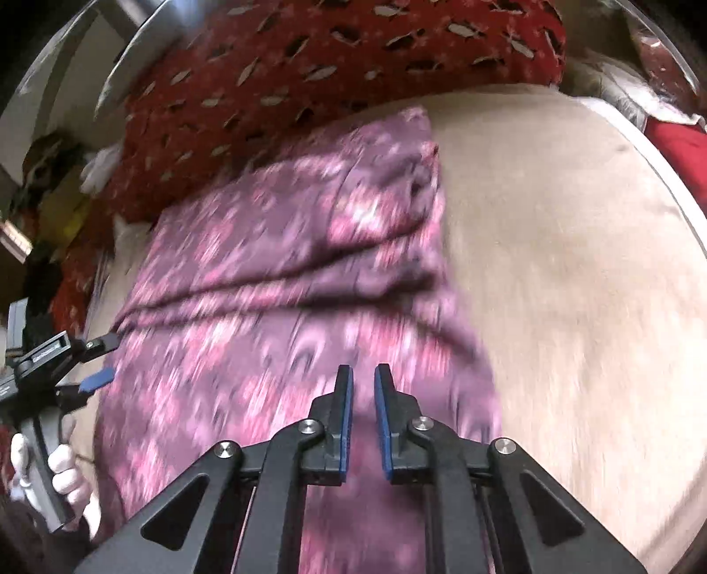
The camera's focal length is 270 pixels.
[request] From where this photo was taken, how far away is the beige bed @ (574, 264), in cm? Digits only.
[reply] 9.9
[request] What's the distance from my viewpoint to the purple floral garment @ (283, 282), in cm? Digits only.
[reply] 15.8
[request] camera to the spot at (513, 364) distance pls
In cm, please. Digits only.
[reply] 9.6
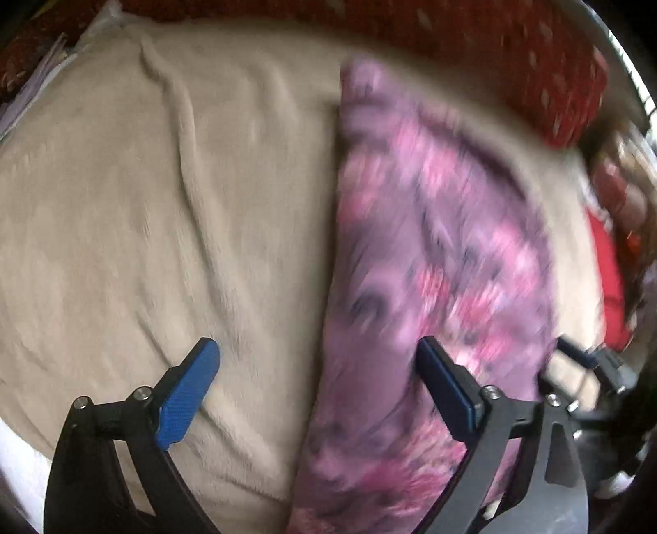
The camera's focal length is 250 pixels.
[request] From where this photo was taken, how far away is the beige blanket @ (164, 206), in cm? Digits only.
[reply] 11.9
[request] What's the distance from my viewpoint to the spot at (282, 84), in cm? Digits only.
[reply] 15.8
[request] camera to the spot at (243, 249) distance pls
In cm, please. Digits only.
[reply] 12.0
